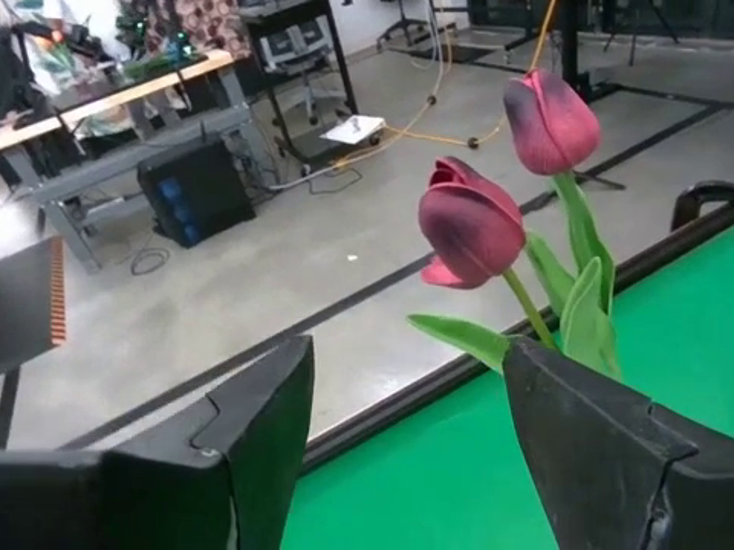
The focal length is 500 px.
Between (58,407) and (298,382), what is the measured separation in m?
2.178

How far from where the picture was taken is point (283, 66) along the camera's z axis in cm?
329.4

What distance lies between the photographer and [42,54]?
2578 mm

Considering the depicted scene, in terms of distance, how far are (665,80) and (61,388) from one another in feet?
11.187

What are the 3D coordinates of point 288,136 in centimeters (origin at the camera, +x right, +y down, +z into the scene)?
(-49.1, -85.9, 307.0)

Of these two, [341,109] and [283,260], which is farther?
[341,109]

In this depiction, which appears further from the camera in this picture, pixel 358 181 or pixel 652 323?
pixel 358 181

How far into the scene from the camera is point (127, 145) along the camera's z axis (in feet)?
8.296

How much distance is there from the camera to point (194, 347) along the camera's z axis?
1941 mm

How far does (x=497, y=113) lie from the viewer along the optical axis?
9.624ft

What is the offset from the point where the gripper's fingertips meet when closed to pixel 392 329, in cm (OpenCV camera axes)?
(7.9, 17.0, 162.5)

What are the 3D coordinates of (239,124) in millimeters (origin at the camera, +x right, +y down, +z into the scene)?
(-674, -793, 2595)

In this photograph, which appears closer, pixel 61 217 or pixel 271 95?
pixel 61 217

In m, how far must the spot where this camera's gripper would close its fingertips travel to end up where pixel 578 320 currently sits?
0.109

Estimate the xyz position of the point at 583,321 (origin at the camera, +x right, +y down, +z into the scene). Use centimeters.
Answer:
(8.4, 1.8, 19.3)

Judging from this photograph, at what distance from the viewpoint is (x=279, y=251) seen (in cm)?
233.8

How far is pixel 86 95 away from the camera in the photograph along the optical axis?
2.377 meters

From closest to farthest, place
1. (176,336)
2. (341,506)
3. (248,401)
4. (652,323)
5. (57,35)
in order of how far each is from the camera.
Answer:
1. (248,401)
2. (341,506)
3. (652,323)
4. (176,336)
5. (57,35)

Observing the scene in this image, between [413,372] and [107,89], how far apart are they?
2.041 m

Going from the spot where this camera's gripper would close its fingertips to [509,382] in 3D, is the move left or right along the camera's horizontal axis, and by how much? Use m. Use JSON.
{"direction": "right", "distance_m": 0.021}

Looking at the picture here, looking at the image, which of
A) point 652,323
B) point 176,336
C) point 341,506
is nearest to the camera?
point 341,506

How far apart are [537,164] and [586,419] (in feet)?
0.452

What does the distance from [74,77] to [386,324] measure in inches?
86.49

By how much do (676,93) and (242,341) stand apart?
255.3cm

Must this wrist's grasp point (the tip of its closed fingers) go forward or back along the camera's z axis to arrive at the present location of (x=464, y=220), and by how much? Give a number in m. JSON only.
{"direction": "forward", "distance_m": 0.080}

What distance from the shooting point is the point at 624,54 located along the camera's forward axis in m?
3.241

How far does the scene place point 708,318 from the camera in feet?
1.579
